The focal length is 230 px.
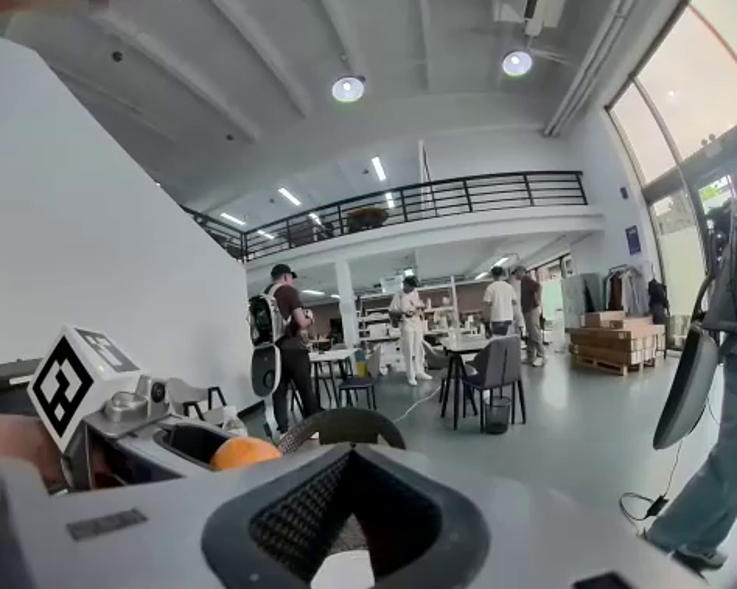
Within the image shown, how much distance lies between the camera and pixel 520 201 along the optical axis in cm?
415.3

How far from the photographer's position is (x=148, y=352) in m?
1.39

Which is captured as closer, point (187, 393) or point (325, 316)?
point (187, 393)

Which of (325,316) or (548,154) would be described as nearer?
(548,154)

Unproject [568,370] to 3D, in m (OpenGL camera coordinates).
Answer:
(2.973, -1.024, -2.794)

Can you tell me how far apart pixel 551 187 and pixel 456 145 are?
6.929 feet

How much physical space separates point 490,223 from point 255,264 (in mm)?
4694

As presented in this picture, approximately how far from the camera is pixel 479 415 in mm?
2009

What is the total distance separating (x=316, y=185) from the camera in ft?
20.53

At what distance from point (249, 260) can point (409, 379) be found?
4240mm

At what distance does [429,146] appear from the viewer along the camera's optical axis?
4760 millimetres

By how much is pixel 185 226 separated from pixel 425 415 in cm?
324.2

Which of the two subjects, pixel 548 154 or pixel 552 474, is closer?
pixel 552 474

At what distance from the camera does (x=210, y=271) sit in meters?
2.40

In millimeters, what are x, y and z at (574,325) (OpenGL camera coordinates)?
(4196, -501, -3945)

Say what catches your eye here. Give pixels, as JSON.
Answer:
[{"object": "white plate", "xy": [344, 582]}, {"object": "orange", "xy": [243, 453]}]

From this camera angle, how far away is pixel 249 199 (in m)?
6.02

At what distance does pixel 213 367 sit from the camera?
2090 millimetres
